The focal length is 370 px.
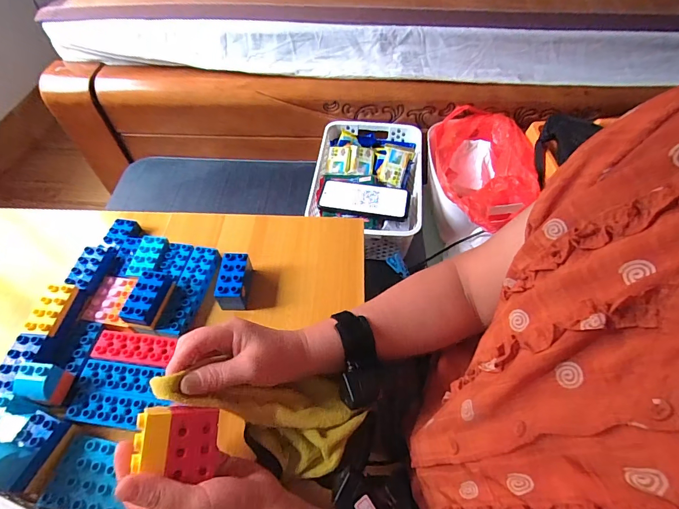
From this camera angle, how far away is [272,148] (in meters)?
0.898

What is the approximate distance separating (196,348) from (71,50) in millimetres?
847

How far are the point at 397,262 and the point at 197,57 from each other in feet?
1.993

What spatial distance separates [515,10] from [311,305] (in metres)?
0.774

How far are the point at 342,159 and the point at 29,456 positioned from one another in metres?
0.651

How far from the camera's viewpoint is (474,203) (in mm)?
658

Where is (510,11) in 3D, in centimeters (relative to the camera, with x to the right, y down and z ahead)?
(36.1, -51.3, 78.4)

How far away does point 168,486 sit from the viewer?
281 mm

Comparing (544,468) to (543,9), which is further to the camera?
(543,9)

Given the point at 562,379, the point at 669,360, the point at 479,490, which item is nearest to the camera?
the point at 669,360

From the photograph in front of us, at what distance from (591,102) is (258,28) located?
0.717m

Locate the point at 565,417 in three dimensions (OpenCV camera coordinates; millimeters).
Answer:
(140, 101, 230)

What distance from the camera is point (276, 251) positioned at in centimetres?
53.6

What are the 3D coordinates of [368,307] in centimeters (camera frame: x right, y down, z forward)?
(3.4, 6.1, 42.5)

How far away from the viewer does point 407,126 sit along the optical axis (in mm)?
827

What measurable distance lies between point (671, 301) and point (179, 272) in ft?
1.581

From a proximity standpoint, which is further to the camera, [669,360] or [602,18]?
[602,18]

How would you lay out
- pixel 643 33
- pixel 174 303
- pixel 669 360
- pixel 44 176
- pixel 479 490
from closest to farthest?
pixel 669 360 < pixel 479 490 < pixel 174 303 < pixel 643 33 < pixel 44 176

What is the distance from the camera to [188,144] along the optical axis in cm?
89.9

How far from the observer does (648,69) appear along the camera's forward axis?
796 mm

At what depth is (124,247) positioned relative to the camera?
0.511 meters

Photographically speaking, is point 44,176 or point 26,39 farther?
point 26,39

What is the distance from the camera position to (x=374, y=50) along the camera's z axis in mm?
776
